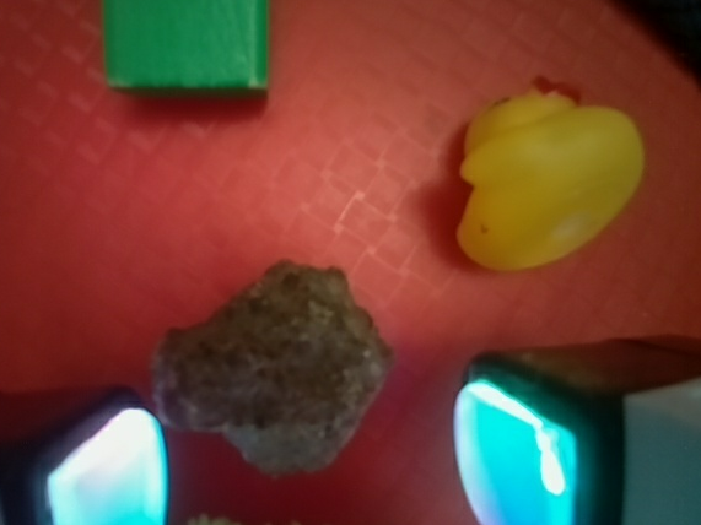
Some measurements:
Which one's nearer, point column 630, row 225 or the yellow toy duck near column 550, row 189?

yellow toy duck near column 550, row 189

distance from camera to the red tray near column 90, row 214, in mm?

76

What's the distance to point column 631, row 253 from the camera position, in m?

0.091

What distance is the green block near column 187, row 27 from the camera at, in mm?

64

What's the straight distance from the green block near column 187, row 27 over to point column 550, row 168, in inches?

2.5

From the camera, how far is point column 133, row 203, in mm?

77

